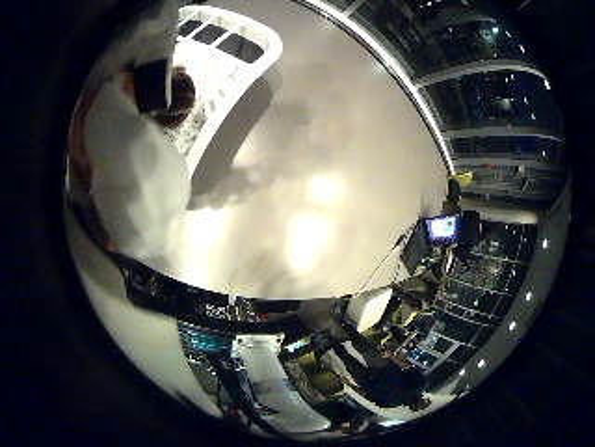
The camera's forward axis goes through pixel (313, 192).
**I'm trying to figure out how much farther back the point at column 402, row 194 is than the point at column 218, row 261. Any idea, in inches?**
around 12 inches

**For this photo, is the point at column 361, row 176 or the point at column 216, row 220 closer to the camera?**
the point at column 216, row 220

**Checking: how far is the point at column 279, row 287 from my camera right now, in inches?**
around 12 inches

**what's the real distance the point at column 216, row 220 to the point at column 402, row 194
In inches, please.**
around 26 inches

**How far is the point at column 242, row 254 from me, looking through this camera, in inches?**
around 11 inches

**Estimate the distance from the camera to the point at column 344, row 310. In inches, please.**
around 52 inches

